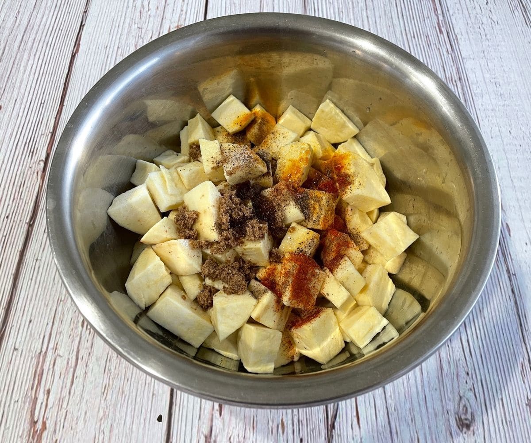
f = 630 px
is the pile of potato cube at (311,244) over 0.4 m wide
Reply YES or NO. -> NO
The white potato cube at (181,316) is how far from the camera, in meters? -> about 0.373 m
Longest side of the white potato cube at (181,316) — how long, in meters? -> about 0.037 m
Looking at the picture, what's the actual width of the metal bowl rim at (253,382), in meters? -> about 0.234 m
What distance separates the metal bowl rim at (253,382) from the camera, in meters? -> about 0.318 m
